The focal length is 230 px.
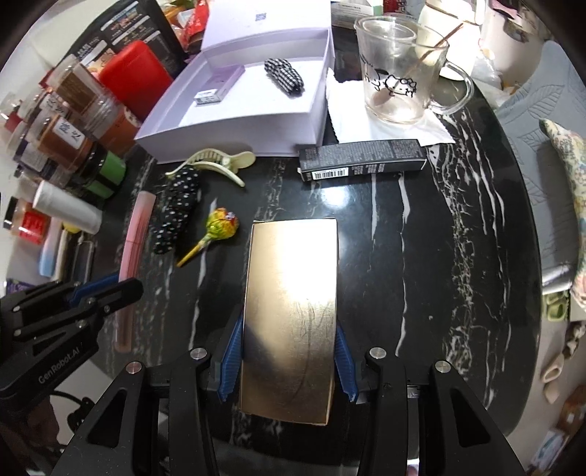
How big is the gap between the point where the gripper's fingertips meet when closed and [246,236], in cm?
9.4

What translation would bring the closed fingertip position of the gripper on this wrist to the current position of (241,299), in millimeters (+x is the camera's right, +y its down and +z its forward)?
(-41, 6, 56)

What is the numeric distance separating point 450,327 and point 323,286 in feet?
0.438

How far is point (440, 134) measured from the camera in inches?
7.13

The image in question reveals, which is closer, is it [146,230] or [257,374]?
[257,374]

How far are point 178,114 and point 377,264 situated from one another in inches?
12.96

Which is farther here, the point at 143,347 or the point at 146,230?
the point at 143,347

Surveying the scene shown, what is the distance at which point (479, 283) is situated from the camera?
14.2 centimetres

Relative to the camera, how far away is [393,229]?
0.172m

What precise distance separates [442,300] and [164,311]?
25.6cm

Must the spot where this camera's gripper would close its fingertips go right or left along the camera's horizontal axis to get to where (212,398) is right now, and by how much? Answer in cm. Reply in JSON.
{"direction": "left", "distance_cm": 2.6}

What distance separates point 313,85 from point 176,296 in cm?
29.5

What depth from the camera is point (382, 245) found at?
17.1cm

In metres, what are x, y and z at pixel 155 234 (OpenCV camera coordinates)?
(-0.131, -0.015, 0.195)

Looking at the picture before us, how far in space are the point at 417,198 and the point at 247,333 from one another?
175mm

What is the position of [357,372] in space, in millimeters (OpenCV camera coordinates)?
(24, 43, 68)

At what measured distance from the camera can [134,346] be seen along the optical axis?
7.78 inches

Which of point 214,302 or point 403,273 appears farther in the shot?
point 214,302

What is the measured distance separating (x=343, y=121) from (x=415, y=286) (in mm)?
178

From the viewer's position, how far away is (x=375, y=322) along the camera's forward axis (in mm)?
157

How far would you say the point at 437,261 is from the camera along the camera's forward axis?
0.514 feet

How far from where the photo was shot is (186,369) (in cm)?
6.5

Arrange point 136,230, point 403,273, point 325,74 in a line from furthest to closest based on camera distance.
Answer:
point 325,74 > point 403,273 > point 136,230

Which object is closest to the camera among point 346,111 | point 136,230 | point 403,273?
point 136,230

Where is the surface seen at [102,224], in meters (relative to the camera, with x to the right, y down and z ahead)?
(-0.293, -0.040, 0.265)

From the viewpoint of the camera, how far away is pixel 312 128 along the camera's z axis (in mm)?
169

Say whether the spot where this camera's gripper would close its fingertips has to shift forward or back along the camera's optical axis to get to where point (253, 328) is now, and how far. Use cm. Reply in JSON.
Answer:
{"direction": "back", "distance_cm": 3.3}
